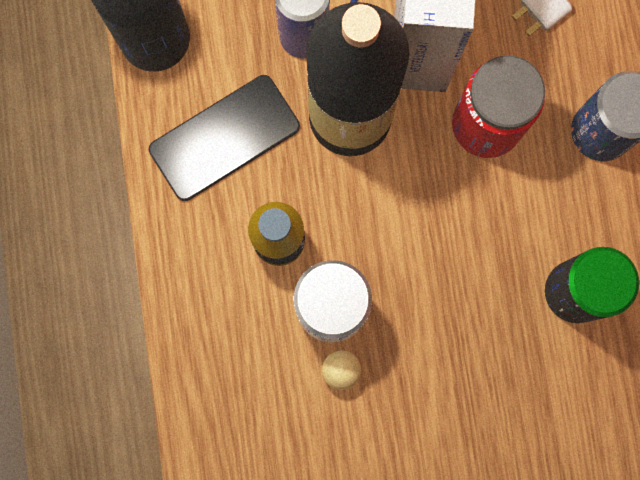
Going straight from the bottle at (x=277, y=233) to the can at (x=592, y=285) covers 0.30 meters.
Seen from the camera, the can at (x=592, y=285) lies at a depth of 1.05 meters.
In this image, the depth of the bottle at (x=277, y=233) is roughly 1.06 meters.
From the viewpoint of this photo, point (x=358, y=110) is 0.99 meters away.
